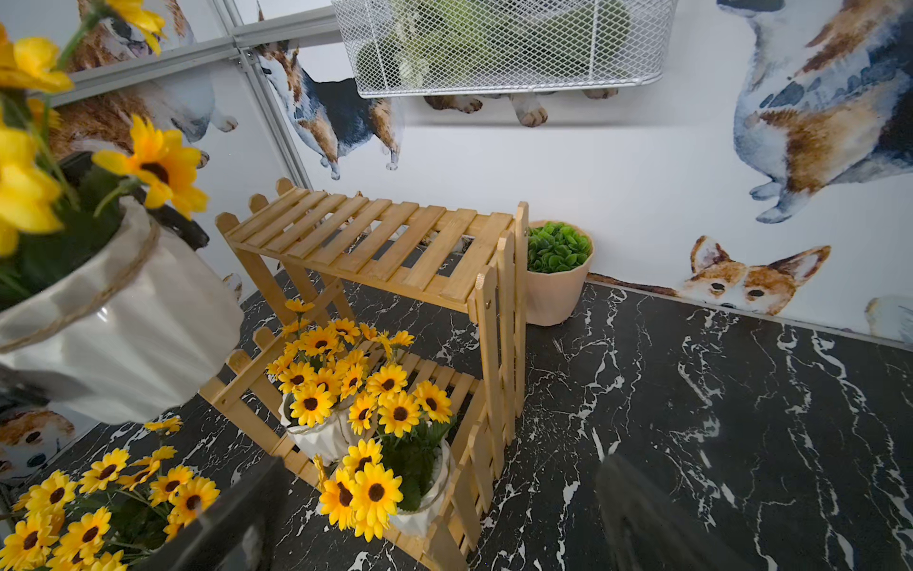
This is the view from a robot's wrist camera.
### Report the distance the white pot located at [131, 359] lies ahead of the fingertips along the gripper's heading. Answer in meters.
0.057 meters

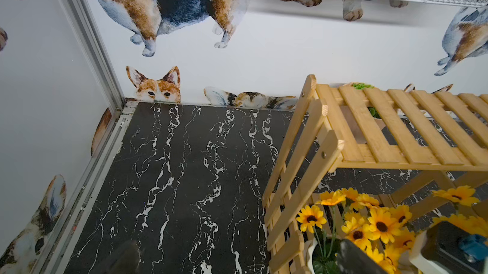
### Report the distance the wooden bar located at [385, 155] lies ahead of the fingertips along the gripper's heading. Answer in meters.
0.084 meters

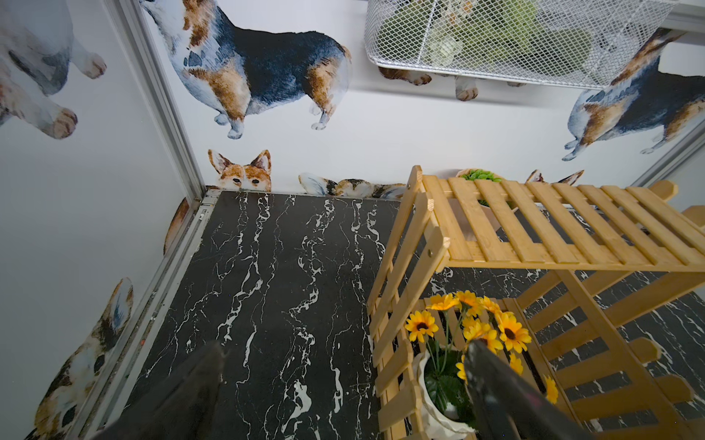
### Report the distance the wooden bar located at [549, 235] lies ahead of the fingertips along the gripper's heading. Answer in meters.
0.121 meters

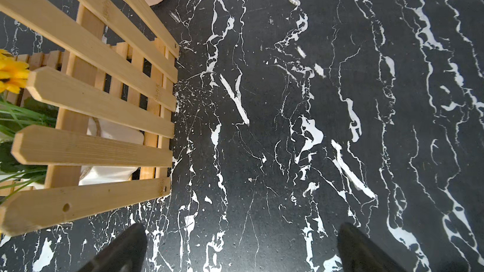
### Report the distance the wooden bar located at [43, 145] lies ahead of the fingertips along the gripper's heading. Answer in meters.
0.038 meters

